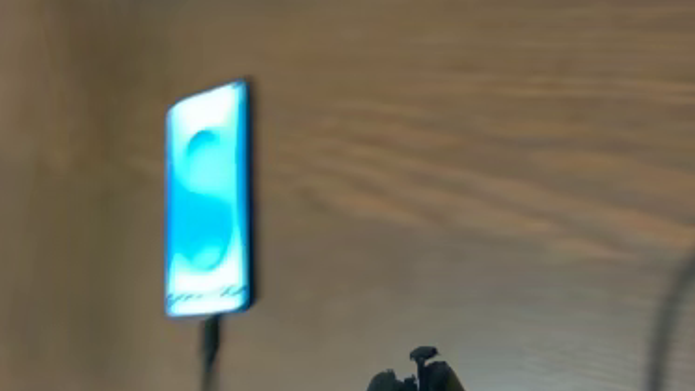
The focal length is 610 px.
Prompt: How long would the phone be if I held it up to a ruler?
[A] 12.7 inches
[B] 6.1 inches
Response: B

